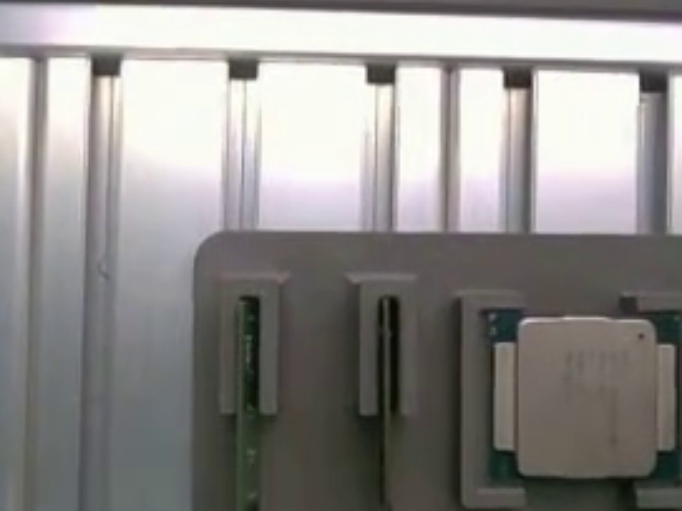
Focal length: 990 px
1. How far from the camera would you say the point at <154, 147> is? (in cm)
Approximately 28.7 centimeters
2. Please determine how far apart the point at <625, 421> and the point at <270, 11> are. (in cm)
Approximately 15.3 centimeters
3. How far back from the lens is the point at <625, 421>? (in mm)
Approximately 266 millimeters
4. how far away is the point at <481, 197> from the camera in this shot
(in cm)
Approximately 29.1 centimeters
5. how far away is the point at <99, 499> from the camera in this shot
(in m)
Approximately 0.276 meters
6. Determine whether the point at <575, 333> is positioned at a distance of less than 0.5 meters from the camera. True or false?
True
